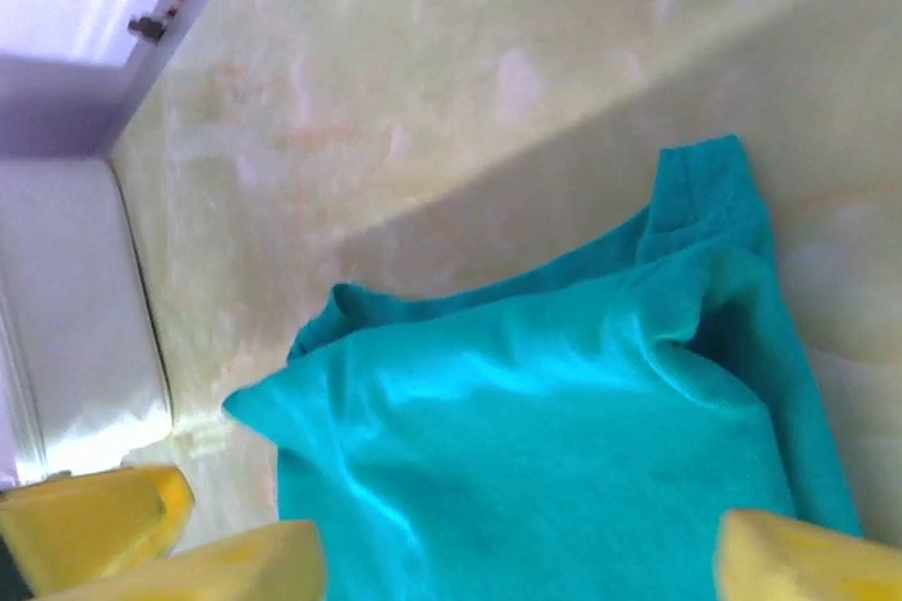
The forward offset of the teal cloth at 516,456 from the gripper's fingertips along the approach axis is 2.1 inches.
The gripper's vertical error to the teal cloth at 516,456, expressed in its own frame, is 1.1 inches down.
